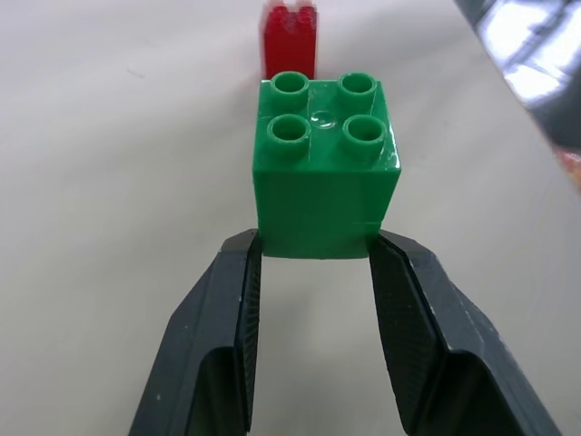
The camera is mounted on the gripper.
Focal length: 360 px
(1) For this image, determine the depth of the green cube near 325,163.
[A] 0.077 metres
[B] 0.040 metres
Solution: A
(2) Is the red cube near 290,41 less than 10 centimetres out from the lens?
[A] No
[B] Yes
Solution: A
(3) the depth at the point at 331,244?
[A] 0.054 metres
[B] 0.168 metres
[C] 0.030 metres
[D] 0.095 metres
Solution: D
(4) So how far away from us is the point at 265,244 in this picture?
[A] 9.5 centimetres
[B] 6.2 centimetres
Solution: A
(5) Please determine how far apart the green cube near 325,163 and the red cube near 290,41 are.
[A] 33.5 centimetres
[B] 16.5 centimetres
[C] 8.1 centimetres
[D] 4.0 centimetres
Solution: B
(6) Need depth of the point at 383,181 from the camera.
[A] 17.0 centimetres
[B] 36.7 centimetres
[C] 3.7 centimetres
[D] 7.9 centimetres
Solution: D
